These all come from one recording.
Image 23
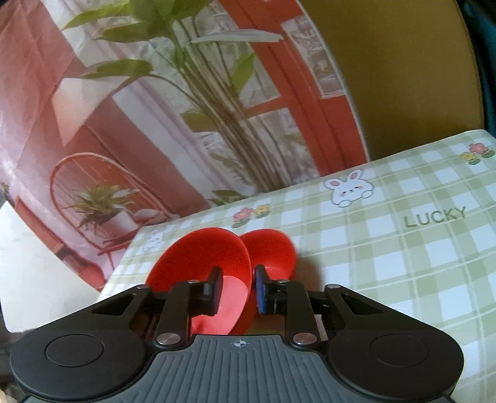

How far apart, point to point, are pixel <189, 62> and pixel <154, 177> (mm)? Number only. 311
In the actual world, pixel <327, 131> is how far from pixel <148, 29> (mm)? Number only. 390
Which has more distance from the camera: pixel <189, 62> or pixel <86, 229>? pixel <86, 229>
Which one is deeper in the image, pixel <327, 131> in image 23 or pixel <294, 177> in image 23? pixel <294, 177> in image 23
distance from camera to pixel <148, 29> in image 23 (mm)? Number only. 298
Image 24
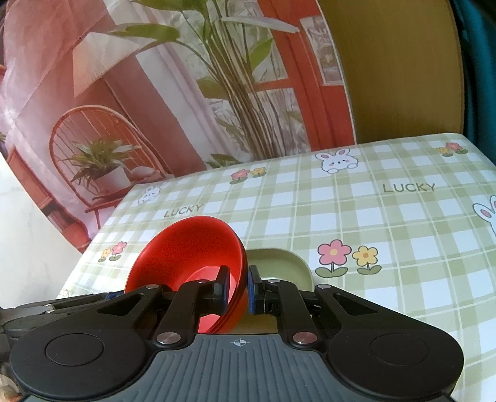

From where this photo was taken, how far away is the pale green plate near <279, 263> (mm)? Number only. 268
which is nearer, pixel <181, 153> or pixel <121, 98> pixel <121, 98>
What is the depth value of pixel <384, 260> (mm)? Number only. 236
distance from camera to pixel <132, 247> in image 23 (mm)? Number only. 636
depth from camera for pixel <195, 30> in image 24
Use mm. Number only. 359
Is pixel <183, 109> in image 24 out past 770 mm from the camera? no
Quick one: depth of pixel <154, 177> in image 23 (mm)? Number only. 567
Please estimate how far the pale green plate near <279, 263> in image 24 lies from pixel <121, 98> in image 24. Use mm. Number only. 550
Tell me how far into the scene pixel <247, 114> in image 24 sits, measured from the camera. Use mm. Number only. 500
